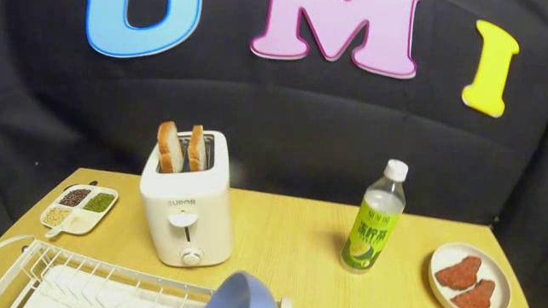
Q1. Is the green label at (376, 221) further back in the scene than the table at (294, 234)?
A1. no

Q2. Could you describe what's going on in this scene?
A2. Several kitchen items are set out in front of a black cloth decorated with big colourful letters. There is a white toaster holding bread, a bottle with a green label, a plate of reddish-brown pieces that look like meat, and a divided white dish of seasonings. Part of a white wire rack shows at the lower left.

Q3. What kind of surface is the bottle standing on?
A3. A light wooden tabletop

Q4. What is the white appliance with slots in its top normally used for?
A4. Toasting bread

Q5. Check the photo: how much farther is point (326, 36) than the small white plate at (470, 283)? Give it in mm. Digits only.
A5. 142

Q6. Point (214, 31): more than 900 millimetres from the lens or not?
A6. no

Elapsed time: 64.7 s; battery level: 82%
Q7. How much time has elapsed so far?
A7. The elapsed time is 64.7 s.

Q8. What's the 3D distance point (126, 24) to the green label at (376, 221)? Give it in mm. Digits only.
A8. 634

